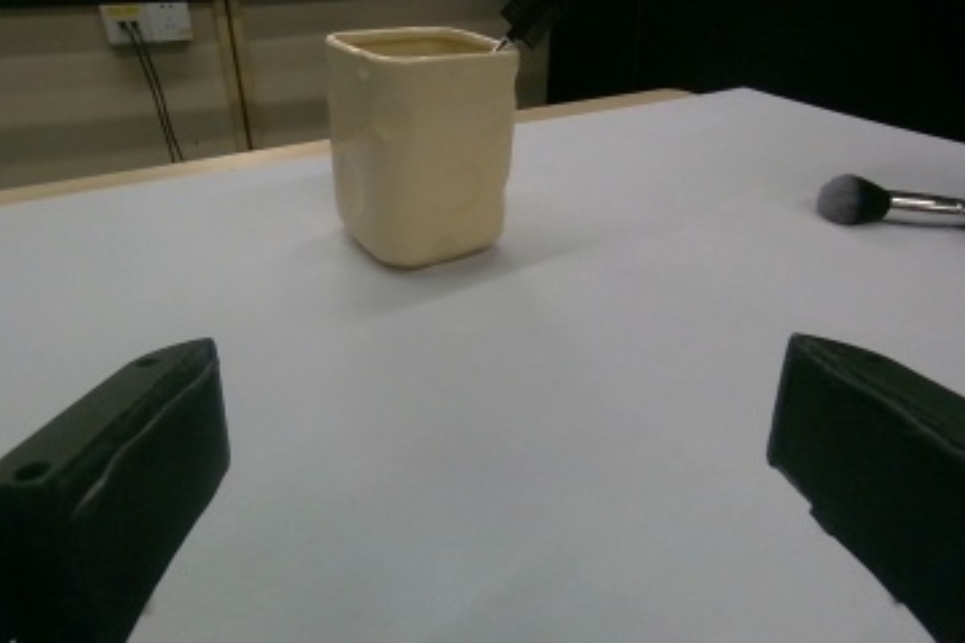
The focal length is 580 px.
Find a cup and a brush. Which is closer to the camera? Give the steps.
Cup: at (422, 143), depth ≈ 27.5 cm
Brush: at (891, 204), depth ≈ 37.5 cm
Compare the depths: 27.5 < 37.5
Closer to the camera: cup
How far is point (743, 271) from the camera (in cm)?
32.9
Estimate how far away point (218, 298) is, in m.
0.29
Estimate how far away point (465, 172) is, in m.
0.29
